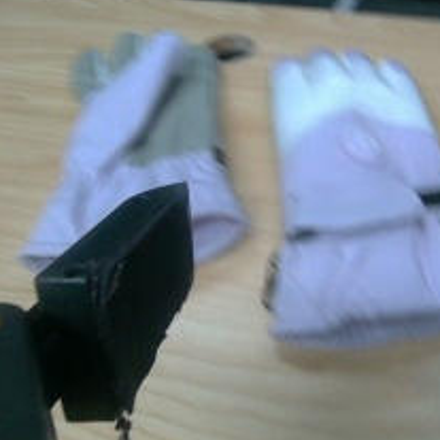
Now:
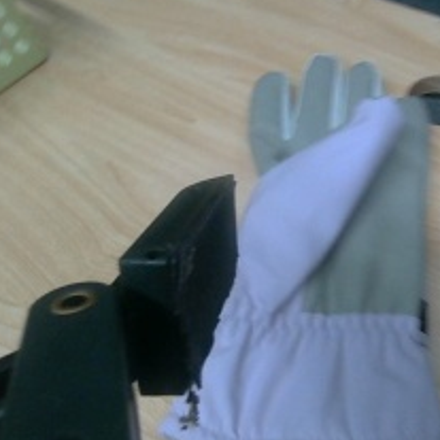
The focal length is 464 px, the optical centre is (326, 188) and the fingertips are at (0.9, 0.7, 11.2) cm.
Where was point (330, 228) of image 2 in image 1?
[138, 116]
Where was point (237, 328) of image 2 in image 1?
[71, 186]
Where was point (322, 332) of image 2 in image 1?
[140, 174]
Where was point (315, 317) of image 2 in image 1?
[134, 168]
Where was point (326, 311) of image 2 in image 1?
[142, 164]
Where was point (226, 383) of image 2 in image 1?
[68, 217]
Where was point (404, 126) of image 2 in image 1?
[193, 57]
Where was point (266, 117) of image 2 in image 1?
[83, 72]
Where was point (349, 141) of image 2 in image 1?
[145, 66]
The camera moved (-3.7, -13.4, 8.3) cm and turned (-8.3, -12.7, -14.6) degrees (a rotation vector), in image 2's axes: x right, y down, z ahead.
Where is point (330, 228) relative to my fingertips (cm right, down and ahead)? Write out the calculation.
In image 1: (138, 116)
Lens distortion: small
Corrected for the turn = (138, 116) rotated by (8.3, 12.7, 14.6) degrees = (275, 20)
Shift in y = 20 − 228 = -208 px
Pixels from centre = 20 − 188 = -168 px
Depth = (focal length × move down − pixels from centre × move ahead) / shift = (464 × (-13.4) − (-168) × 8.3) / (-208) = (-6217.6 − (-1394.4)) / (-208) = -4823.2 / (-208) = 23.2 cm
Right of the camera = (x − centre x) × depth / focal length = (330 − 326) × 23.2 / 464 = 0.2 cm
Down from the camera = (y − centre y) × depth / focal length = (228 − 188) × 23.2 / 464 = 2.0 cm
Offset = (right, down, depth) − fingertips = (0.2, 2.0, 23.2) − (0.9, 0.7, 11.2) = (-0.7, 1.3, 12.0) cm
If I closed now, would that point be between the fingertips? no
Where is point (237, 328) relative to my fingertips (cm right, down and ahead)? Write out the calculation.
In image 1: (71, 186)
Lens distortion: small
Corrected for the turn = (71, 186) rotated by (8.3, 12.7, 14.6) degrees = (204, 74)
Shift in y = 74 − 328 = -254 px
Pixels from centre = 74 − 188 = -114 px
Depth = (focal length × move down − pixels from centre × move ahead) / shift = (464 × (-13.4) − (-114) × 8.3) / (-254) = (-6217.6 − (-946.2)) / (-254) = -5271.4 / (-254) = 20.8 cm
Right of the camera = (x − centre x) × depth / focal length = (237 − 326) × 20.8 / 464 = -4.0 cm
Down from the camera = (y − centre y) × depth / focal length = (328 − 188) × 20.8 / 464 = 6.3 cm
Offset = (right, down, depth) − fingertips = (-4.0, 6.3, 20.8) − (0.9, 0.7, 11.2) = (-4.9, 5.6, 9.6) cm
If I closed now, would that point be between the fingertips? no
